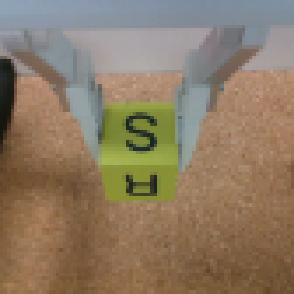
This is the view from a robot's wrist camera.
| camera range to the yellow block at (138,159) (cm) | 17 |
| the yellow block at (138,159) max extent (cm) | 5 |
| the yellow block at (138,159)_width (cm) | 3 |
